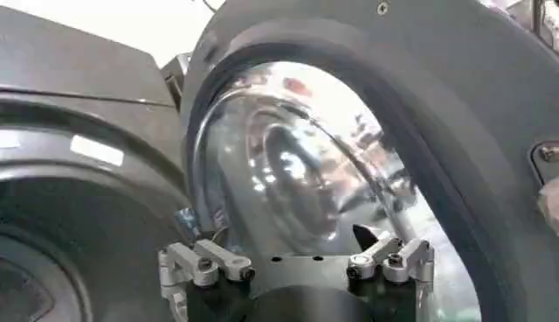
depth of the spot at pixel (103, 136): 449 millimeters
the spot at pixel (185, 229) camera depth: 510 millimeters
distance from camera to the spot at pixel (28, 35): 411 millimeters
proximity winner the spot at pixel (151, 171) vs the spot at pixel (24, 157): The spot at pixel (24, 157)
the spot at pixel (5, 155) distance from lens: 341 millimeters
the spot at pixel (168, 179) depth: 515 millimeters
